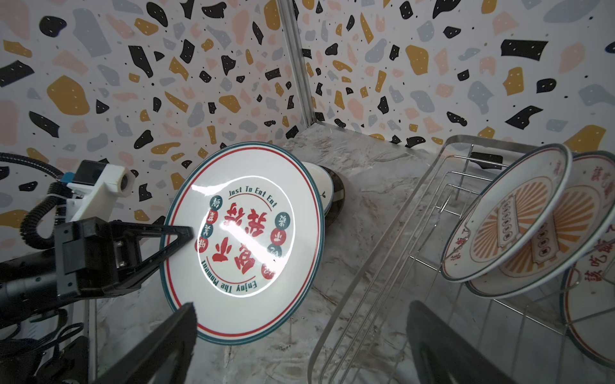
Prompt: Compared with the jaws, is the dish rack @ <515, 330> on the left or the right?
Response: It's right for the dish rack.

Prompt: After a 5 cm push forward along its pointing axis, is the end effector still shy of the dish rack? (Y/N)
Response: Y

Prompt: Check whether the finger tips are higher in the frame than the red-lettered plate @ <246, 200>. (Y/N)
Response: N.

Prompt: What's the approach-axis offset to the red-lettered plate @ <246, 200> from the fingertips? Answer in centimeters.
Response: Estimated 16.2 cm.

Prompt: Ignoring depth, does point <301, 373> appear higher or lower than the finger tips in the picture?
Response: In the picture, point <301, 373> appears lower than the finger tips.

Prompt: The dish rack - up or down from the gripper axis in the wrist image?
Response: That's a move down.

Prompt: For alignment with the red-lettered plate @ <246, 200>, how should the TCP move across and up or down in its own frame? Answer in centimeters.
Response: Move 6.9 cm to the left and 3.6 cm down.

